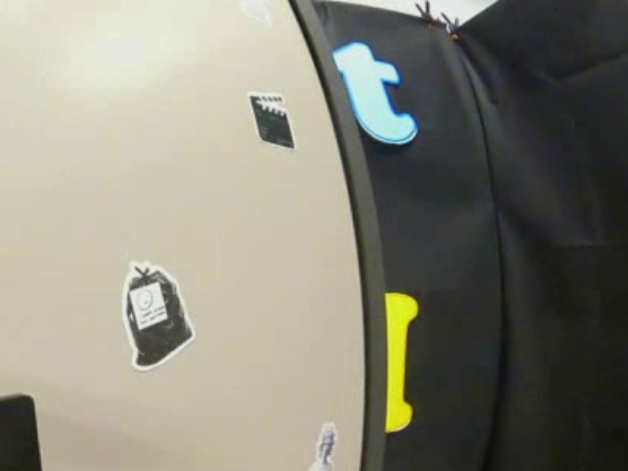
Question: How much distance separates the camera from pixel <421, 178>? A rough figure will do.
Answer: around 41in

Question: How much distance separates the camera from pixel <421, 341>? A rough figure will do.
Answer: around 39in

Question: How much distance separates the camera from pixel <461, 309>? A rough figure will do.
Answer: around 41in

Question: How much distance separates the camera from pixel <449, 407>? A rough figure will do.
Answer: around 39in

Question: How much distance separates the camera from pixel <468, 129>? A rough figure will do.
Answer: around 44in

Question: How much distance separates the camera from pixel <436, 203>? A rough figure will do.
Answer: around 41in

